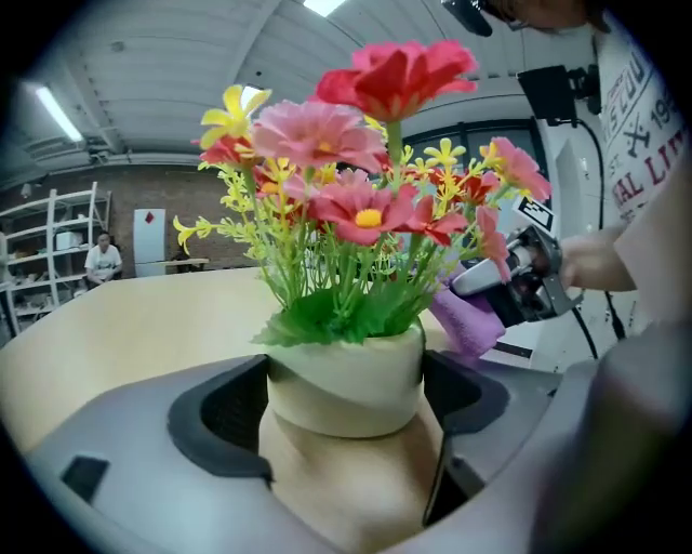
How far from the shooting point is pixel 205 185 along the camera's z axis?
244.9 centimetres

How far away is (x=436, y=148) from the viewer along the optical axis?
1778mm

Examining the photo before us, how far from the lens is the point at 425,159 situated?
192.9 cm

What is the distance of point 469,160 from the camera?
1.465m

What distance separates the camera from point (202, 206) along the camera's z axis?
2.494 m

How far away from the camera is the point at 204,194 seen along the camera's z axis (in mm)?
2473

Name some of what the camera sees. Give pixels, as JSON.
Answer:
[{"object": "pot", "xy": [344, 384]}, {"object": "flowers", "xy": [356, 206]}]
